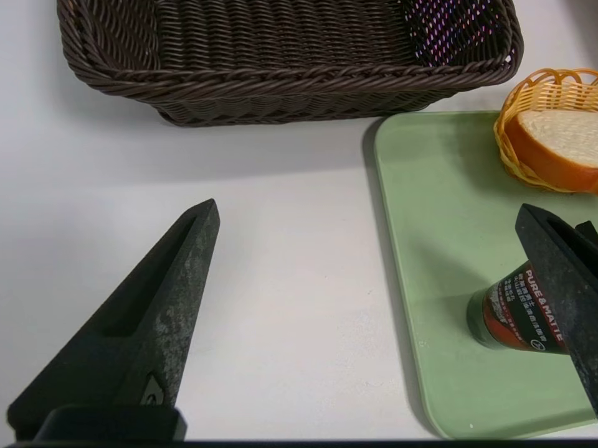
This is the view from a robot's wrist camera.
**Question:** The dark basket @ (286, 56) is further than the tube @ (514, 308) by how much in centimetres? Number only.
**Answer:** 11.6

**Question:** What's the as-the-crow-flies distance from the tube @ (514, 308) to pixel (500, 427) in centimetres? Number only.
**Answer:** 9.9

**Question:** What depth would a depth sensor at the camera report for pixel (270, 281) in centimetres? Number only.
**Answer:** 30.3

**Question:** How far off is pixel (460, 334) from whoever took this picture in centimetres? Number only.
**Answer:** 29.8

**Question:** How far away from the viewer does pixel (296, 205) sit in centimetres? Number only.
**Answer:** 32.6

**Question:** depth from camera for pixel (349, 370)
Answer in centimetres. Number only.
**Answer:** 28.6

